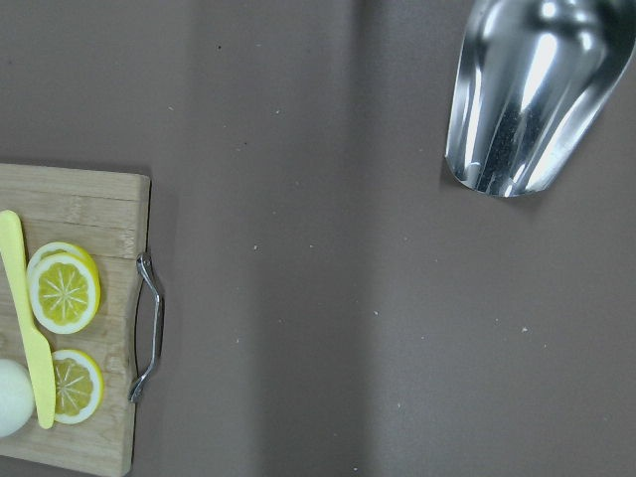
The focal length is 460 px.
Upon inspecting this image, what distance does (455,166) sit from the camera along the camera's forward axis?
12.39 inches

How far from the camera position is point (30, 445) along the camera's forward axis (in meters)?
0.37

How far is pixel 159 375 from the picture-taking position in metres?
0.37

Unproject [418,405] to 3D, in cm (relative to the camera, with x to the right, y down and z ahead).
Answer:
(7.3, 12.5, 33.9)

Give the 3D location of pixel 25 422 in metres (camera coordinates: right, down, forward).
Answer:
(-0.234, 0.148, 0.364)

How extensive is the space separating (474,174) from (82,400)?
0.34 meters

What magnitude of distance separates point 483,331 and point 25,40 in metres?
0.43

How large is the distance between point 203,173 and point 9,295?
189 millimetres

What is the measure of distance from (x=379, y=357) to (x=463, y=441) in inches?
3.37

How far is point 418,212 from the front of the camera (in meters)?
0.33

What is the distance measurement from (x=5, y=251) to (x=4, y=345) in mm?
79

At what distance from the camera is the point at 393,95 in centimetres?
33.2

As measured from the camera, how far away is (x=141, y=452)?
0.38 m

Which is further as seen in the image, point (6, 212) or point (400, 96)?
point (6, 212)

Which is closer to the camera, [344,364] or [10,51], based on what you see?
[344,364]

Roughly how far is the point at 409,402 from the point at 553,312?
0.12 meters

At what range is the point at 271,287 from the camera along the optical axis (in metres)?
0.35

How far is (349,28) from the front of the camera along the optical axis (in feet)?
1.10

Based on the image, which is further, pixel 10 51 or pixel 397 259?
pixel 10 51

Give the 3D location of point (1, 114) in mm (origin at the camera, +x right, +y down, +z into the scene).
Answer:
(-267, -103, 385)

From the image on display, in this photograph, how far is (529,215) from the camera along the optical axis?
32.1cm
